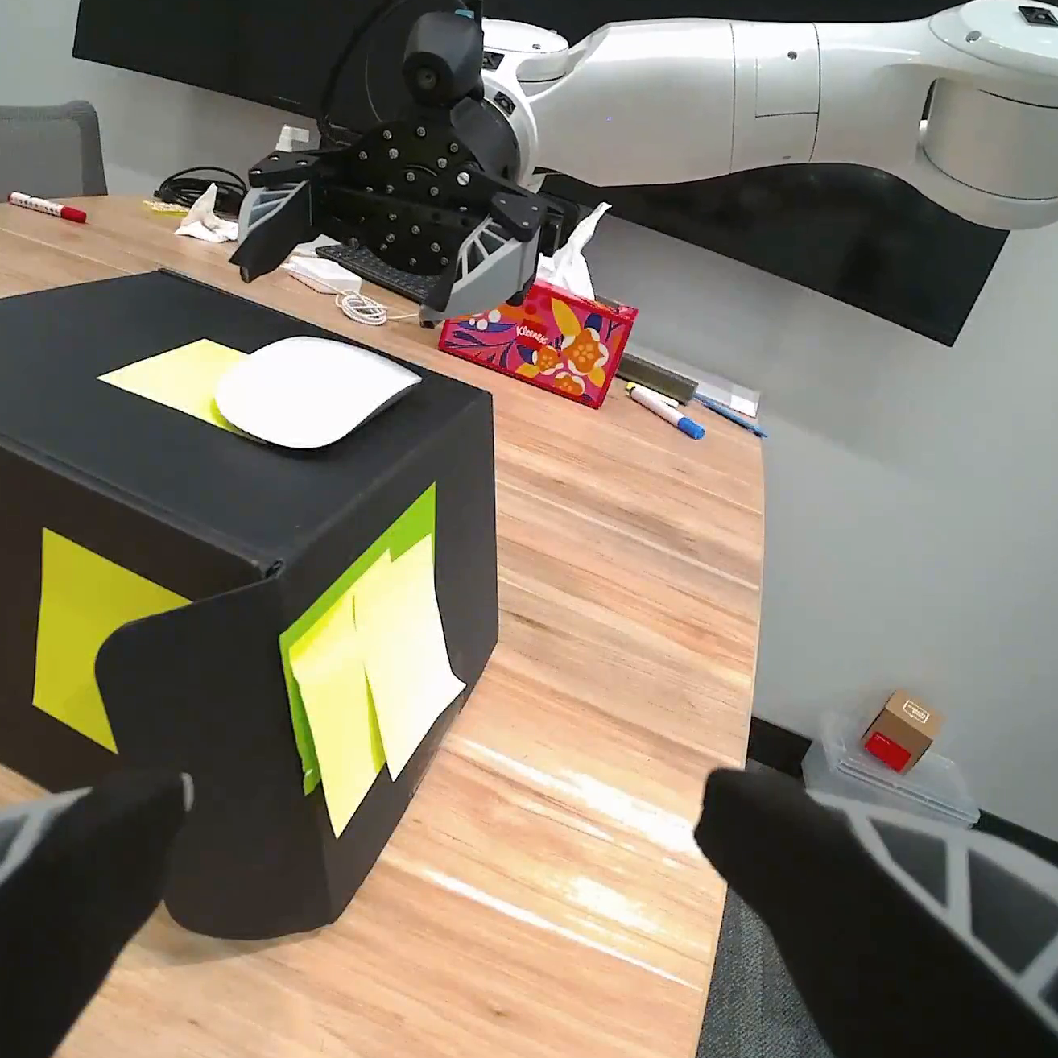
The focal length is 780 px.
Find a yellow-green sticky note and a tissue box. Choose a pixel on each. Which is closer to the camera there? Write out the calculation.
Yellow-green sticky note: pixel (89, 594), depth ≈ 25.1 cm
Tissue box: pixel (561, 345), depth ≈ 97.4 cm
Compare the depths: 25.1 < 97.4
Closer to the camera: yellow-green sticky note
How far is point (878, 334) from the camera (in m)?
1.271
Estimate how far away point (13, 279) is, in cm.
81.1
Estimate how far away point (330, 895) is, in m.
0.284
